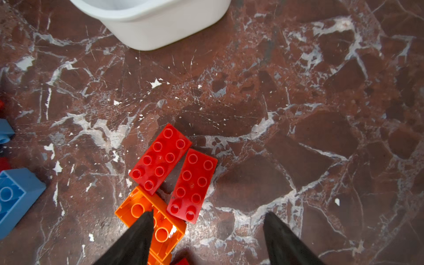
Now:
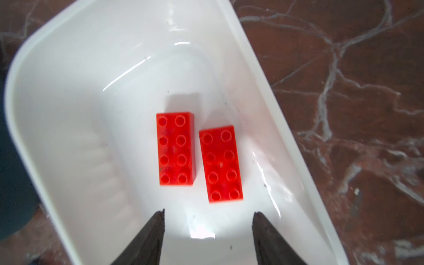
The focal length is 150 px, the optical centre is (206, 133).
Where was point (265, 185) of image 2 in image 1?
out of view
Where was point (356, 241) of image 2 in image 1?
[284, 22]
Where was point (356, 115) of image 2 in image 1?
out of view
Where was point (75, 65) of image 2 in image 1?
out of view
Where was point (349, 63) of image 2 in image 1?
out of view
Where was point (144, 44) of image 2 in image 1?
out of view
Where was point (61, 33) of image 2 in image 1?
out of view
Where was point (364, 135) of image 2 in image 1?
out of view
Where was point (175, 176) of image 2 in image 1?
out of view
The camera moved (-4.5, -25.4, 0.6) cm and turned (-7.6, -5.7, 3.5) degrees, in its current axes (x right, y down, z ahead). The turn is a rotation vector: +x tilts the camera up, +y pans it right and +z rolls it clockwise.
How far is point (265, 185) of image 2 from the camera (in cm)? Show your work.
In image 1: out of view, so can't triangulate
Depth ~ 14.7 cm
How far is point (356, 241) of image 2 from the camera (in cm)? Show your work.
In image 1: (284, 22)
Lens distortion: small, but non-square pixels can throw off triangulation
Depth ~ 14.7 cm
